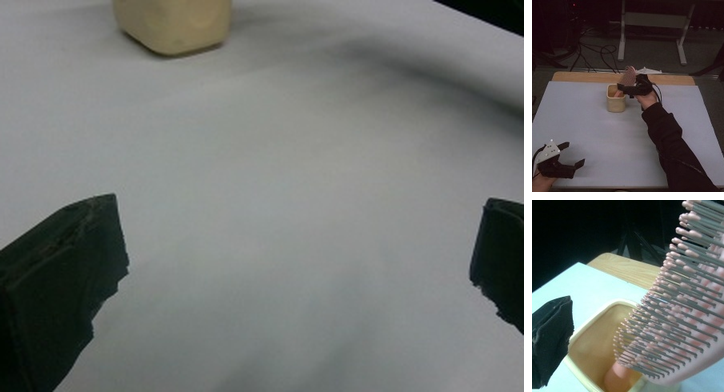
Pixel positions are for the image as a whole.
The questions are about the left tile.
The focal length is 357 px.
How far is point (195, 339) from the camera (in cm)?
14.5
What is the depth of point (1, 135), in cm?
20.7
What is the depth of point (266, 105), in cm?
27.3
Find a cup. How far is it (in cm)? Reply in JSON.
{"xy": [172, 25], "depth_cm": 27.7}
